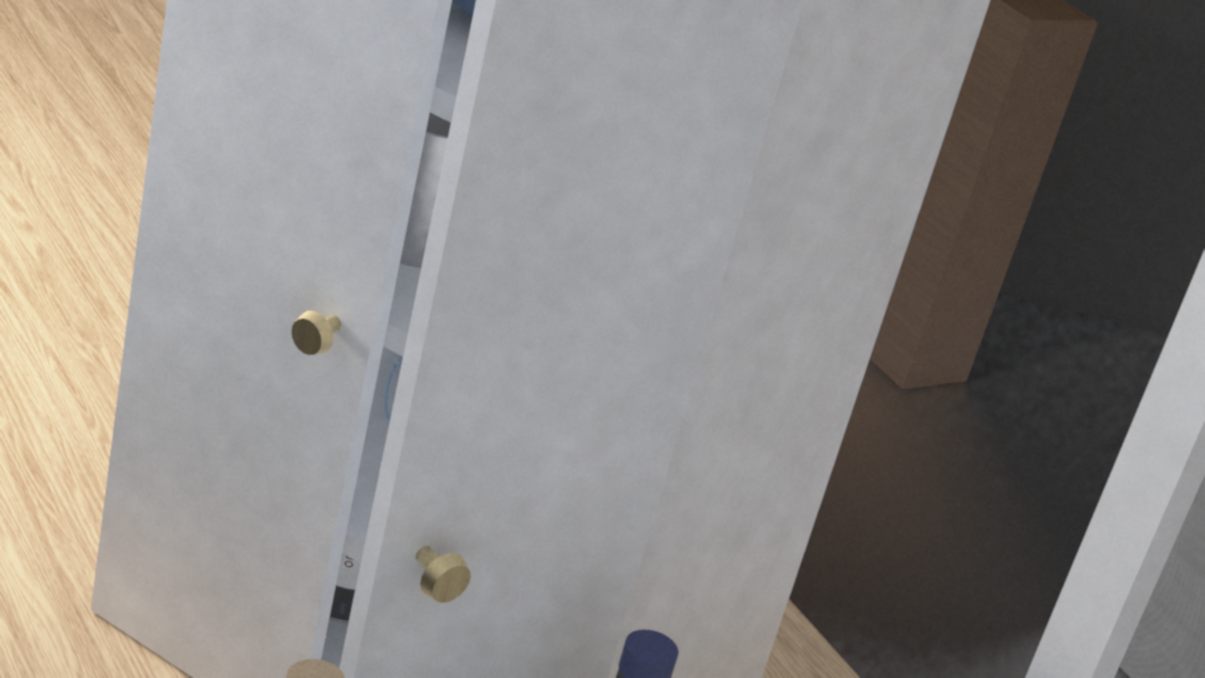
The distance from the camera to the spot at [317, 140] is 1.23 m.
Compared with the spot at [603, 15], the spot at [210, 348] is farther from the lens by 0.38 m.
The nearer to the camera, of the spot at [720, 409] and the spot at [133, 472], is the spot at [720, 409].
